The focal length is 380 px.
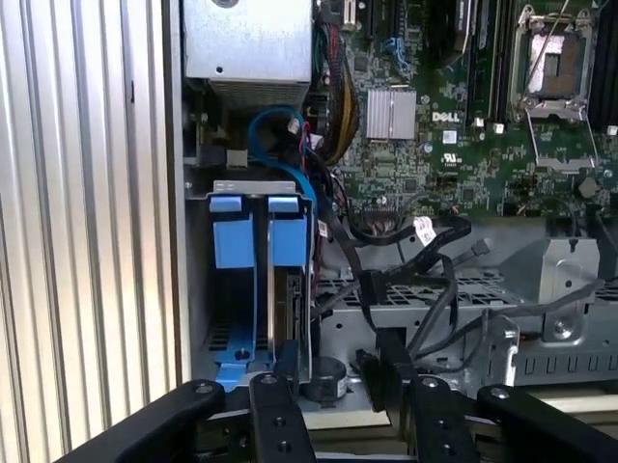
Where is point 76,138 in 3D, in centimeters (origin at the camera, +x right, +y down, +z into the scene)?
(-20.9, -8.8, 33.8)

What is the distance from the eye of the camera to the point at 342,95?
0.847ft

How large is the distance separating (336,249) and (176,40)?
0.233 metres

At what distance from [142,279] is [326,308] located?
0.638ft

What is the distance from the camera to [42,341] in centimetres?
36.4

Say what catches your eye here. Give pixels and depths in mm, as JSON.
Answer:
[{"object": "disk", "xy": [291, 311], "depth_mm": 226}]

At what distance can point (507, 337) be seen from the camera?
23.8 cm

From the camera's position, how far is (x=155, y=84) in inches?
13.40

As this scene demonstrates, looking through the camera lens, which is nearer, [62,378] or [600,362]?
[600,362]

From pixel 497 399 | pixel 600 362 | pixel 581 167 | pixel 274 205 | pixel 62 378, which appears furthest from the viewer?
pixel 62 378

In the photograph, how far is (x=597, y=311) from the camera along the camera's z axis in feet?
1.006

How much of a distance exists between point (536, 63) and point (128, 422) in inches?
15.32

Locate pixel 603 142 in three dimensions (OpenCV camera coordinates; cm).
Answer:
(28.3, -9.1, 36.5)

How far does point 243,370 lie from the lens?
9.13 inches

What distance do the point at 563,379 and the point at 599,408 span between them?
0.031 meters

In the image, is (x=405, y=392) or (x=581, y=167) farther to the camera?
(x=581, y=167)

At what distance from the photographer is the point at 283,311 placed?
0.225 meters

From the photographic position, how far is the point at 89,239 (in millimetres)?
354
